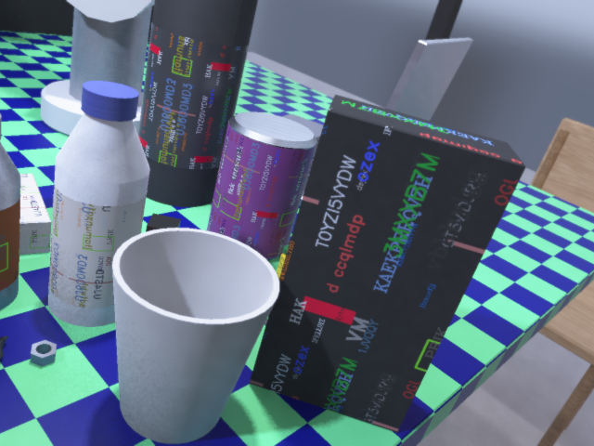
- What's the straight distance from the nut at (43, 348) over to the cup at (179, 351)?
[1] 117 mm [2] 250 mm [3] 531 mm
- 1
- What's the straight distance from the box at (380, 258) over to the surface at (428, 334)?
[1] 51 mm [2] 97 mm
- 1
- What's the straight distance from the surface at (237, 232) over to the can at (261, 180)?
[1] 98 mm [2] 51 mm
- 2
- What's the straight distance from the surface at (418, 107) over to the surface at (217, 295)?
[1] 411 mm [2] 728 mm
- 1
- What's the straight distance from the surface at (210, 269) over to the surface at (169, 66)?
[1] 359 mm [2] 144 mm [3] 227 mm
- 3
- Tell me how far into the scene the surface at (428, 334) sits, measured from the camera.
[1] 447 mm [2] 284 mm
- 2
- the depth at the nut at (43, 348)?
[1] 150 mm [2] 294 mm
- 2
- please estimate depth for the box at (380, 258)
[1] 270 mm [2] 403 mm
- 1
